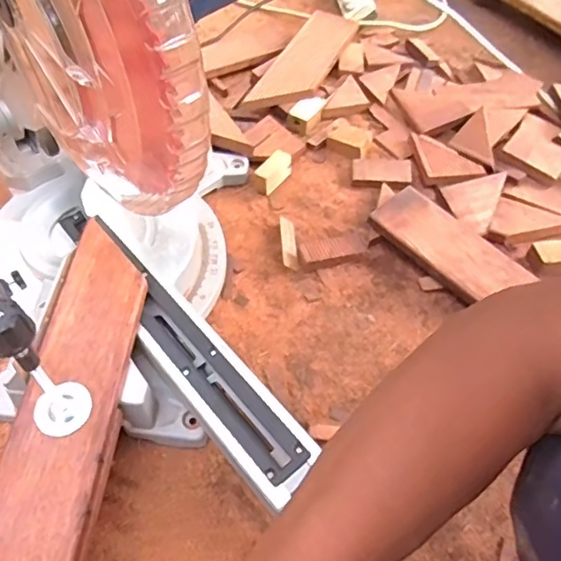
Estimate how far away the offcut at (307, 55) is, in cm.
97.6
